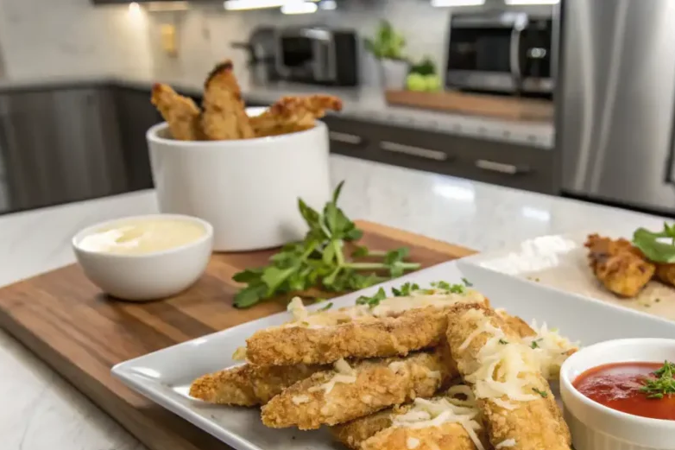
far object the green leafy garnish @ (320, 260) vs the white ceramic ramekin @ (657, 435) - The green leafy garnish
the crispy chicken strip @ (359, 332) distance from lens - 49.5 cm
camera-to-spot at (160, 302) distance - 64.7 cm
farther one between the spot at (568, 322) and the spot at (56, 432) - The spot at (568, 322)
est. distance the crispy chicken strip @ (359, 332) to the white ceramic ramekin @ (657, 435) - 14.0 cm
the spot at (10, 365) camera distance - 59.3 cm
